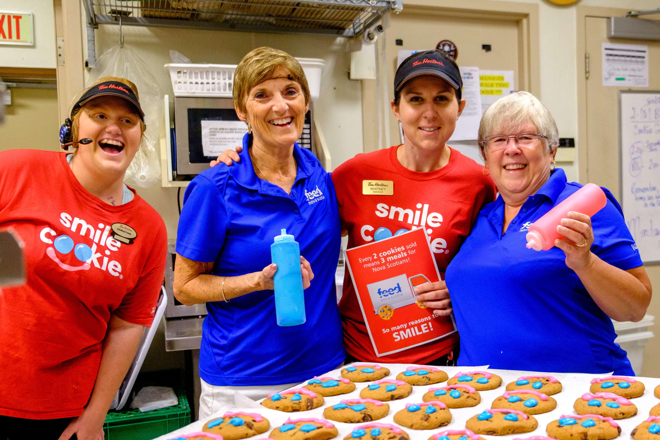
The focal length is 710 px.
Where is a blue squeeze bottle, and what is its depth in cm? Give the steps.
Location: (288, 281)
Edge pixels: (284, 229), (291, 324)
Apparent size = √((291 - 284)² + (324 - 229)²) = 95 px
True size ≈ 21.0 cm
Depth = focal length · true size / apparent size = 710 · 21.0 / 95 = 156.9 cm
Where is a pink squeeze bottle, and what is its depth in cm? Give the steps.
Location: (561, 211)
Edge pixels: (527, 244), (601, 189)
Apparent size = √((601 - 527)² + (244 - 189)²) = 92 px
True size ≈ 20.1 cm
Depth = focal length · true size / apparent size = 710 · 20.1 / 92 = 155.1 cm
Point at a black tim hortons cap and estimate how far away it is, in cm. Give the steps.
Location: (109, 91)
Edge pixels: (82, 95), (137, 96)
Apparent size = √((137 - 82)² + (96 - 95)²) = 55 px
True size ≈ 13.7 cm
Depth = focal length · true size / apparent size = 710 · 13.7 / 55 = 176.9 cm
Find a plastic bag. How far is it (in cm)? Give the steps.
Location: (149, 106)
Edge pixels: (117, 45), (154, 184)
Apparent size = √((154 - 117)² + (184 - 45)²) = 144 px
True size ≈ 57.3 cm
Depth = focal length · true size / apparent size = 710 · 57.3 / 144 = 282.5 cm
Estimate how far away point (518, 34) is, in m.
3.514
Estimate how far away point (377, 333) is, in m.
1.825
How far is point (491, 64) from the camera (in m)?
3.464
